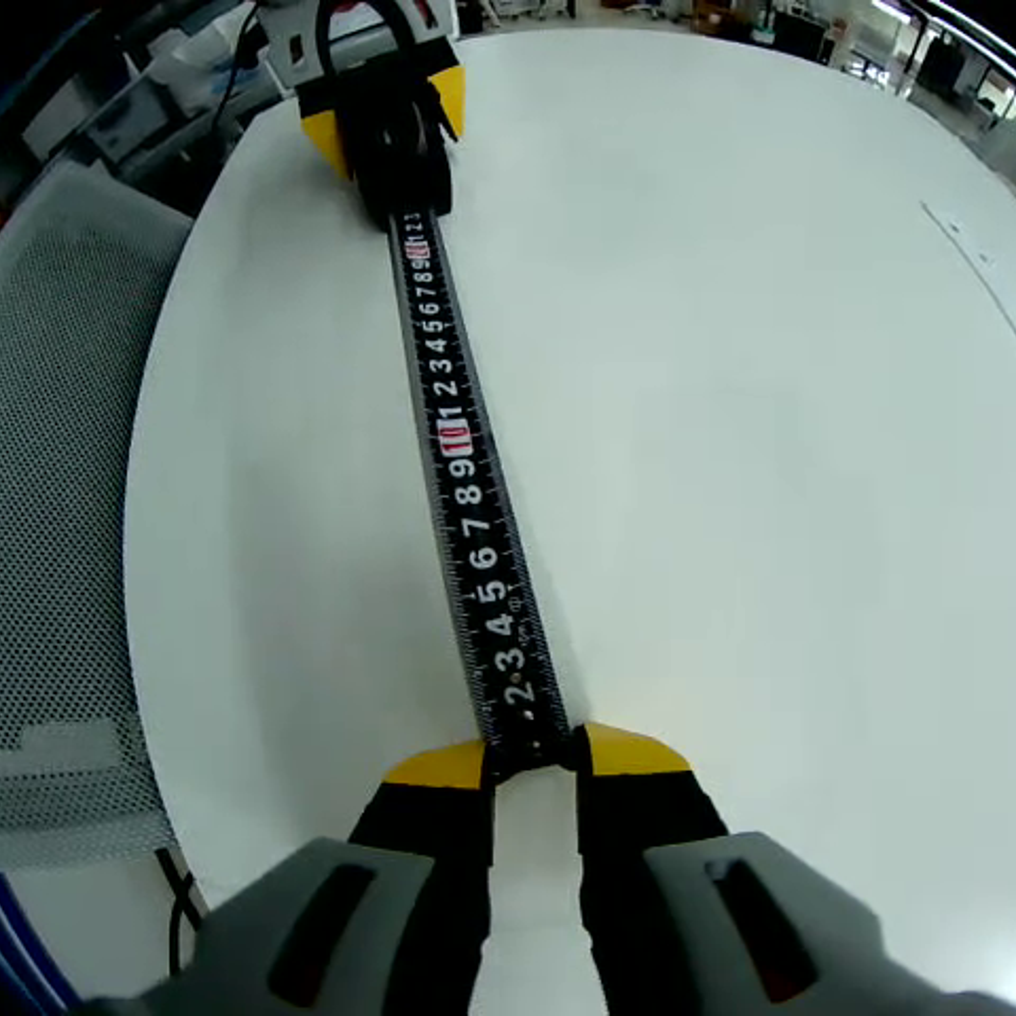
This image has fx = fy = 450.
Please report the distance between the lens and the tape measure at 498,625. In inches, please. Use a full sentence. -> From where the picture was taken, the tape measure at 498,625 is about 4.8 in away.
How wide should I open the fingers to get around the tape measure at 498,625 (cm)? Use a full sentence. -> The span of the tape measure at 498,625 from edge to edge is 2.3 cm.
